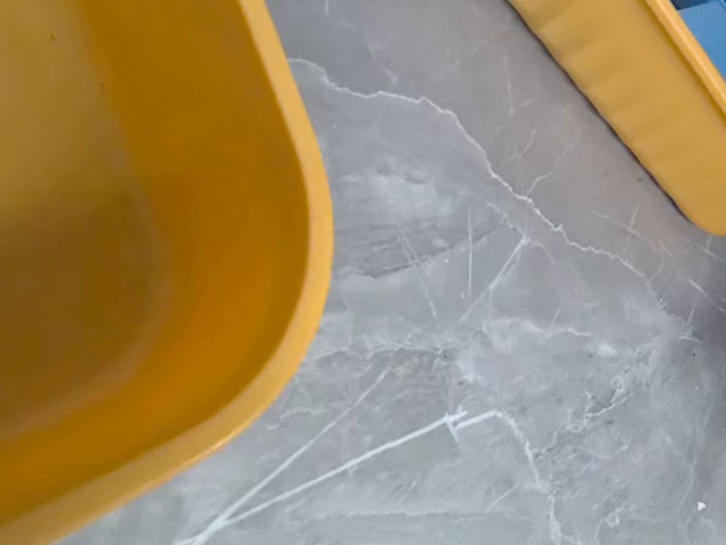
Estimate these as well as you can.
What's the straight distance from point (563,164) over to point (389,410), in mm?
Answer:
Approximately 129mm.
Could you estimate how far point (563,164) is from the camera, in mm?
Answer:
Maybe 299mm.
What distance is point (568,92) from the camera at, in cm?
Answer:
30.9cm.
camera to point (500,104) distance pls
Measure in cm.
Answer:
It's about 28.7cm away.
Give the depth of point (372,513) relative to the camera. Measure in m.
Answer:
The depth is 0.228m.
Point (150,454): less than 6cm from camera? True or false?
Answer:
false
